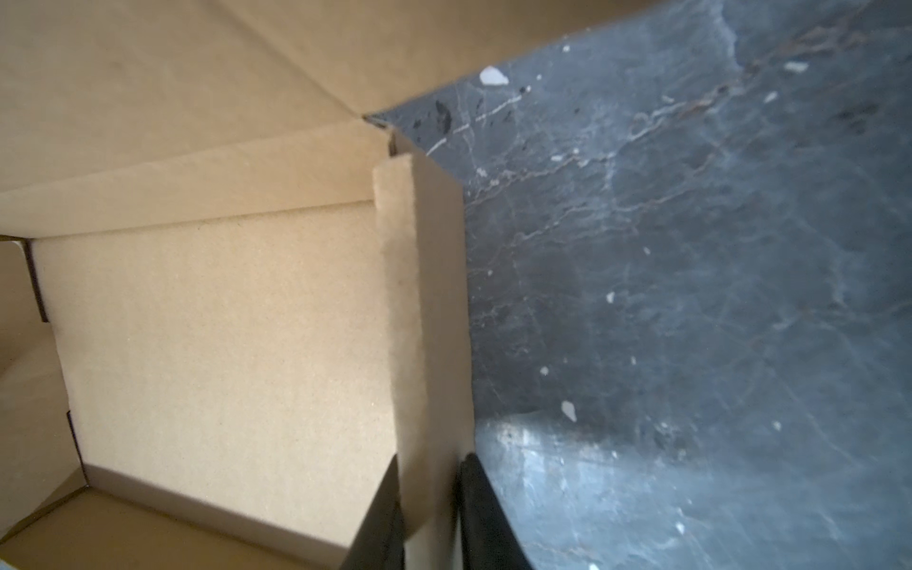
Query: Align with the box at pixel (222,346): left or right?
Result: Left.
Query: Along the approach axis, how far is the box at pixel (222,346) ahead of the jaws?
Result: 6.4 cm.
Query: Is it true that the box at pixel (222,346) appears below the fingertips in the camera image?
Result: No.
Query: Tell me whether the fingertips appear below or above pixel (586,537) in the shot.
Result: Above.
